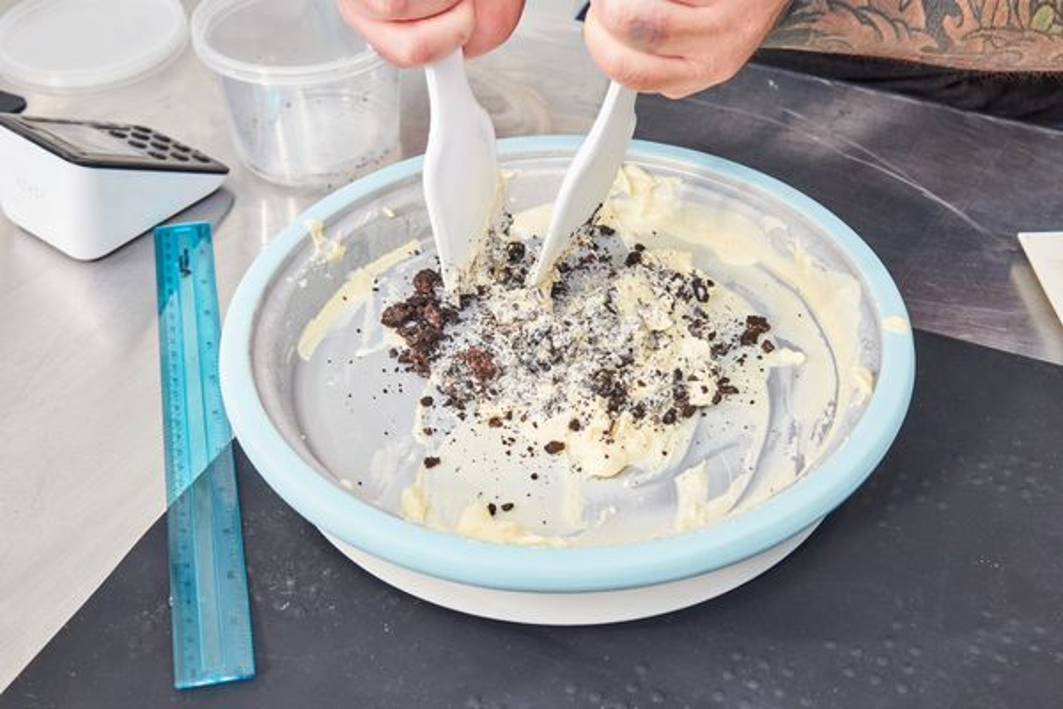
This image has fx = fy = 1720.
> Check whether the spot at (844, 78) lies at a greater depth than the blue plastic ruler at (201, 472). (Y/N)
Y
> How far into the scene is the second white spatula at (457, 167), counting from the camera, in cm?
The depth is 89.7 cm.
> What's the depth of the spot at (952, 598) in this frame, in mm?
846 mm or so.
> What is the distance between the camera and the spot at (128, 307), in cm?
Somewhere near 101.7 cm.
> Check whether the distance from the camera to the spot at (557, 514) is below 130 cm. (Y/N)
Y
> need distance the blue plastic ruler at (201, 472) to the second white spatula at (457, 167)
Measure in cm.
Close to 21.0 cm.
